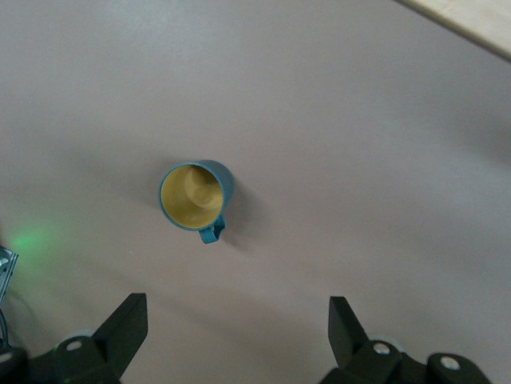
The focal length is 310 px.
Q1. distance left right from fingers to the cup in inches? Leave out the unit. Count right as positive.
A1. -3.3

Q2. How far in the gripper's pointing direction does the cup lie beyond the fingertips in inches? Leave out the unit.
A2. 12.0

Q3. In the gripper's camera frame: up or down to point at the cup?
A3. up

